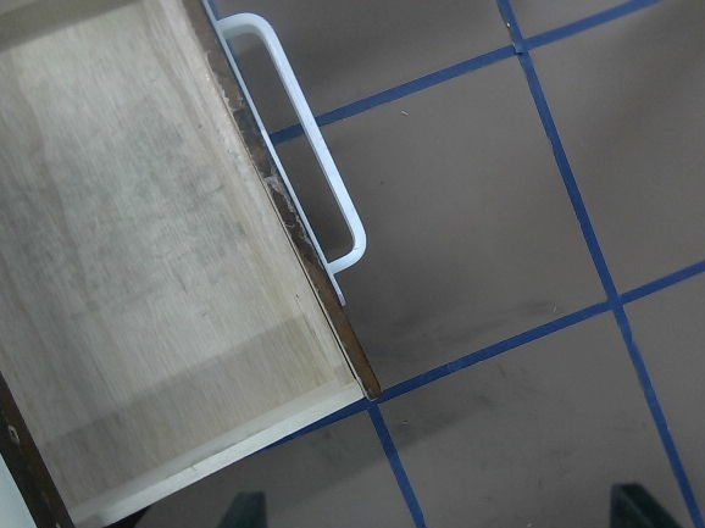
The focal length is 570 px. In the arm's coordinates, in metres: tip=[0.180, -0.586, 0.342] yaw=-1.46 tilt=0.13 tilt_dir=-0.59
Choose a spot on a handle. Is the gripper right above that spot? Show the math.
Handle: at (245, 23)
Spot straight below the gripper: (378, 358)
Error right in the image ≈ -0.081 m
Error up in the image ≈ 0.220 m
Image right, in the arm's axes = (cos(yaw), sin(yaw)) = (cos(-1.46), sin(-1.46)) = (0.111, -0.994)
Image up, in the arm's axes = (-sin(yaw), cos(yaw)) = (0.994, 0.111)
Move = error right × image right + error up × image up = -0.081 × (0.111, -0.994) + 0.220 × (0.994, 0.111) = (0.210, 0.105) m
Goal = tip + move = (0.180, -0.586) + (0.210, 0.105) = (0.390, -0.481) m
Distance to move = √(0.210² + 0.105²) = 0.235 m
Lined up (within 0.02 m)? 0.235 ≥ 0.02, so no
